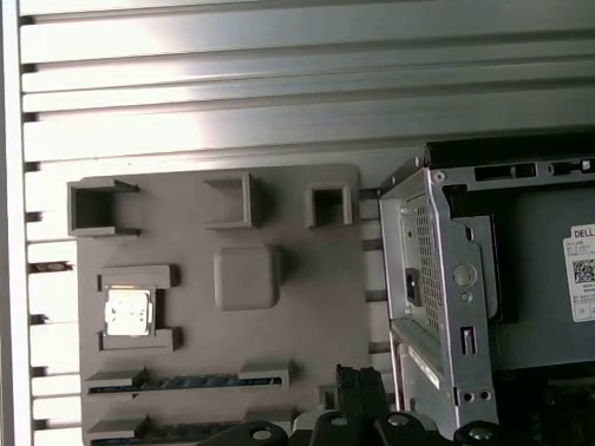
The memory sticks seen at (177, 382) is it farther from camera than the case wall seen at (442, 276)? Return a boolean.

True

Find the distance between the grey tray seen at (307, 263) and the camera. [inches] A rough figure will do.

14 inches.

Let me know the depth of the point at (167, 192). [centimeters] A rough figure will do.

37 centimeters.

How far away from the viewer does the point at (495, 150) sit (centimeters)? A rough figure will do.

19 centimeters.

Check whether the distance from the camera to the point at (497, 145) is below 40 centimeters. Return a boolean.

True

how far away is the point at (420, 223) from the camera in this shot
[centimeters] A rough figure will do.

29 centimeters.

